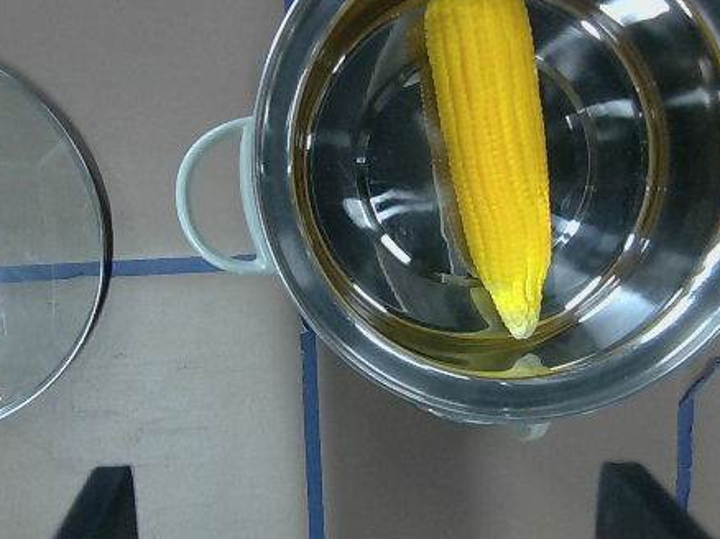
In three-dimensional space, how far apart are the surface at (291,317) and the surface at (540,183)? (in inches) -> roughly 6.8 in
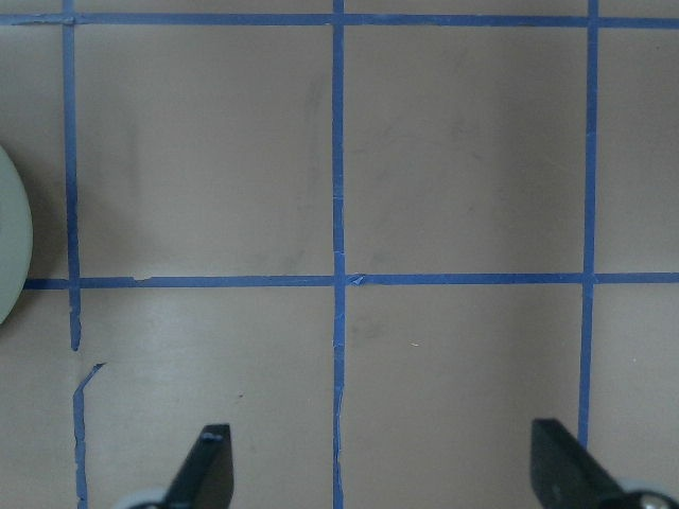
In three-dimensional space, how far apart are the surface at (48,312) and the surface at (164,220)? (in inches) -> roughly 5.4 in
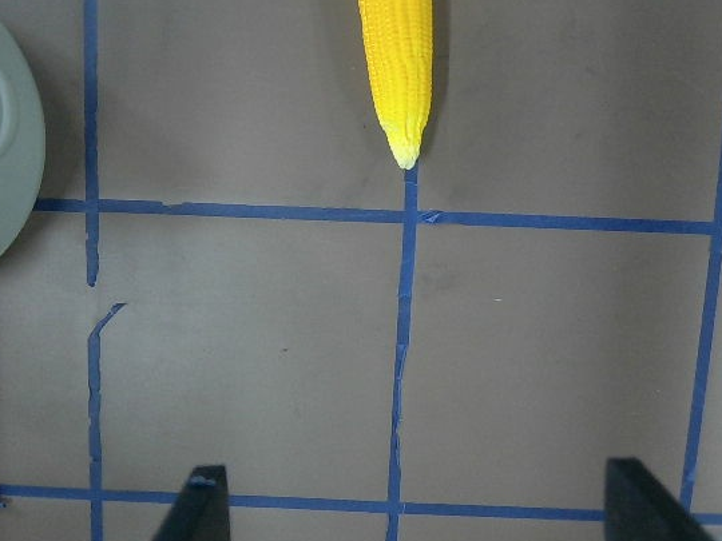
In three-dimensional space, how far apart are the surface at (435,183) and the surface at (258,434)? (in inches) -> roughly 9.6 in
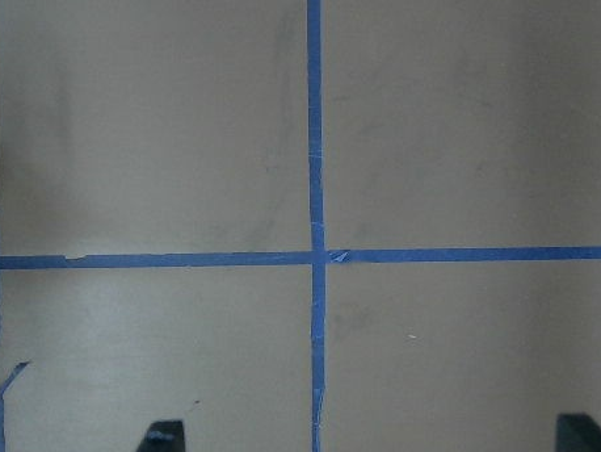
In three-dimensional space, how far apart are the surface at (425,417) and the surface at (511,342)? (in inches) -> roughly 3.4 in
